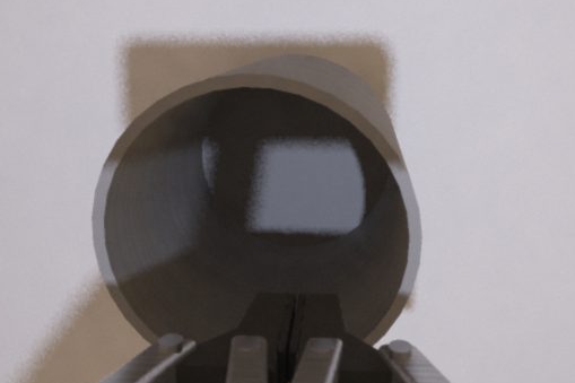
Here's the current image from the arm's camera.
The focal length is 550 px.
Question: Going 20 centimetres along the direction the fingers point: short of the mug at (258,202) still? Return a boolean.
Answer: false

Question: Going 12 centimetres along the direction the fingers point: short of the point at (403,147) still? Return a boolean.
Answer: false

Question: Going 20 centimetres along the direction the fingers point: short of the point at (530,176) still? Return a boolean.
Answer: false

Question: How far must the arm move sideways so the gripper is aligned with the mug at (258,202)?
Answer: 0.9 inches left

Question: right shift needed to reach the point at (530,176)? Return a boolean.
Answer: true

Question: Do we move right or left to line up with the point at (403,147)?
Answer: right

